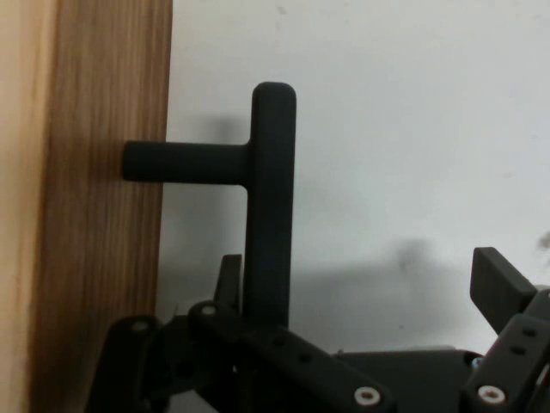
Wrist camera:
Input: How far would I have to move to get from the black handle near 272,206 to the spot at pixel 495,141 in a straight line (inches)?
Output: About 4.9 inches.
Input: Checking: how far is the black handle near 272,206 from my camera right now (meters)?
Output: About 0.159 meters.
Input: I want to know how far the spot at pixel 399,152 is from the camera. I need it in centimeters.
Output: About 23.2 centimeters.
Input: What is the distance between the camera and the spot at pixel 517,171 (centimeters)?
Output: About 22.9 centimeters.
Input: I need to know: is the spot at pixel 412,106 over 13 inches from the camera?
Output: No.
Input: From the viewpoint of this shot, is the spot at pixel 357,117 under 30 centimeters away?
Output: Yes.
